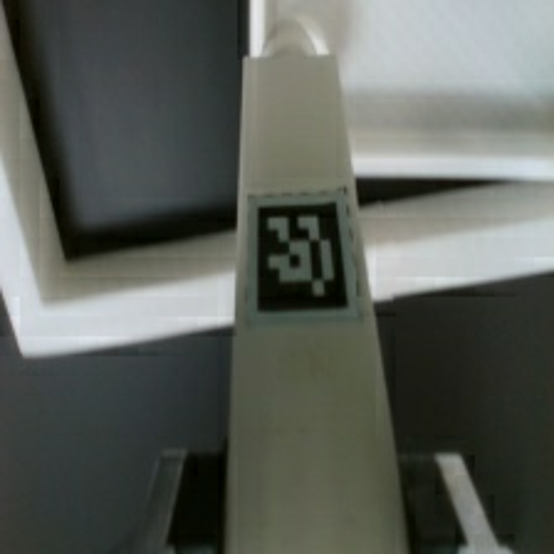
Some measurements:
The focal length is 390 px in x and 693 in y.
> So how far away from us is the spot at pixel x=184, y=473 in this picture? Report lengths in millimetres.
83mm
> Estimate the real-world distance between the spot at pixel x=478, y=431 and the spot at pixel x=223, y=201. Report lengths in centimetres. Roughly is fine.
22cm
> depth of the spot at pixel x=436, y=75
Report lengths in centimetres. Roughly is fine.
22cm
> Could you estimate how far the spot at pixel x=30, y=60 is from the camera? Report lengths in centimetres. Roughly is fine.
22cm
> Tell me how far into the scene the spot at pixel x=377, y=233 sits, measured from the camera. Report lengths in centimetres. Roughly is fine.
23cm
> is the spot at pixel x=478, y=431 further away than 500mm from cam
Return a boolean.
false
